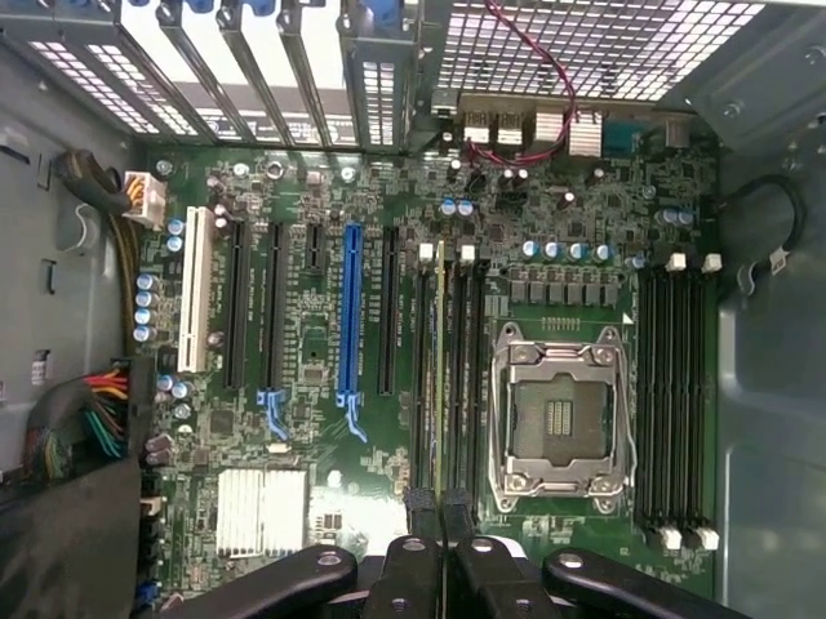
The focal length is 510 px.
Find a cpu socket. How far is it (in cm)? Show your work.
Location: (560, 441)
Endpoints: (561, 495), (563, 343)
Size in pixels = sqrt((563 - 561)^2 + (495 - 343)^2) = 152 px
Physical size ≈ 8.3 cm
Distance from the camera = focal length * physical size / size in pixels = 510 * 8.3 / 152 = 27.8 cm
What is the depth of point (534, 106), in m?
0.26
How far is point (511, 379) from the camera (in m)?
0.28
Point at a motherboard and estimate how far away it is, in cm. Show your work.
Location: (371, 328)
Endpoints: (156, 359), (714, 359)
Size in pixels = 714 - 156 = 558 px
Physical size ≈ 30.8 cm
Distance from the camera = focal length * physical size / size in pixels = 510 * 30.8 / 558 = 28.2 cm
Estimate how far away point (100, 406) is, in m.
0.23
